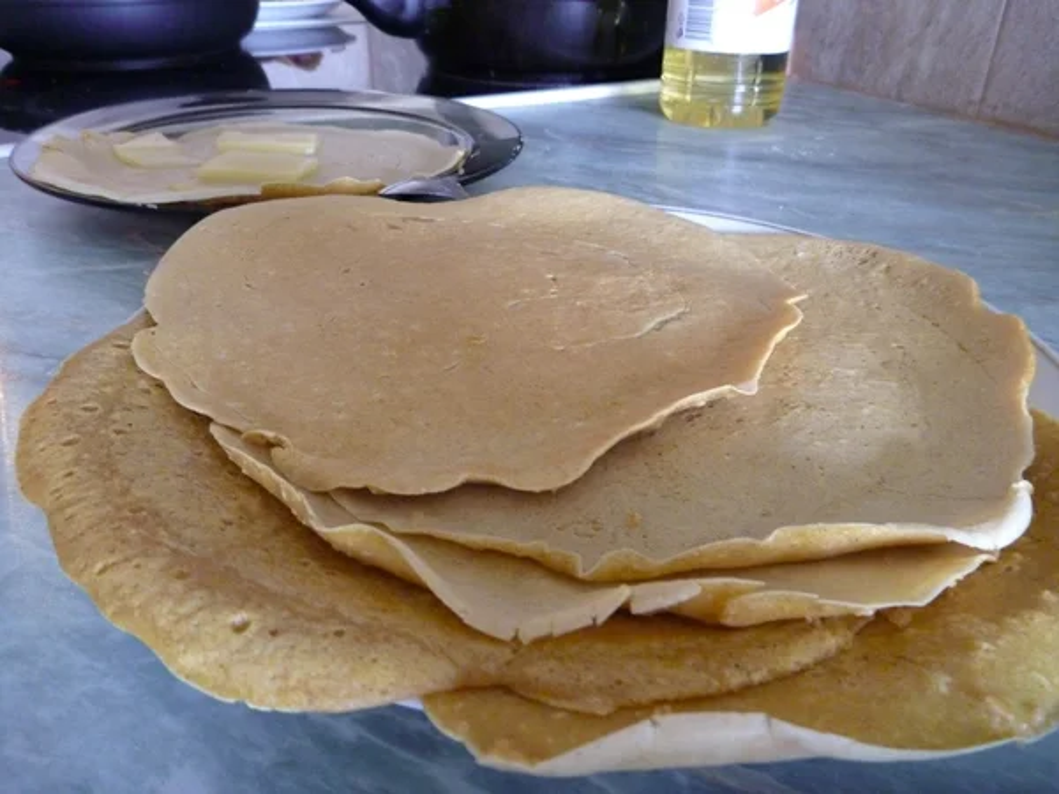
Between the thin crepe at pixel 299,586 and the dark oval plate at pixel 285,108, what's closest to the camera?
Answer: the thin crepe
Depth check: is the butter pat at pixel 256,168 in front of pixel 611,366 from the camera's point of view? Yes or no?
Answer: no
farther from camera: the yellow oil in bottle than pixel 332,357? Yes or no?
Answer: yes
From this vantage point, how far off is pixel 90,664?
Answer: 443 millimeters
